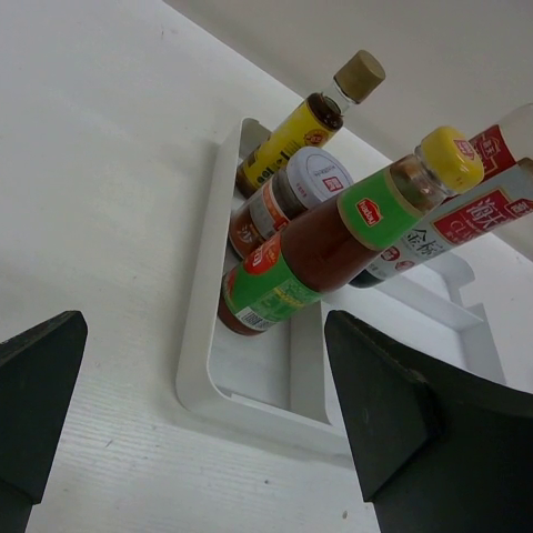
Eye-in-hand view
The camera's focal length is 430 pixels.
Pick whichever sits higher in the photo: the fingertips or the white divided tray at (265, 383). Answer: The fingertips
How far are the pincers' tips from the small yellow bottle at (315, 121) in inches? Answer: 9.6 inches
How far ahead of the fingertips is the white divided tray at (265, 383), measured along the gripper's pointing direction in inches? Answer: 2.3 inches
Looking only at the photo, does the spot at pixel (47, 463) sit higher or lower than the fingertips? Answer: Lower
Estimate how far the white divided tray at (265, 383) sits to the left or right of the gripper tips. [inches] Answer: Right: 1.6 inches
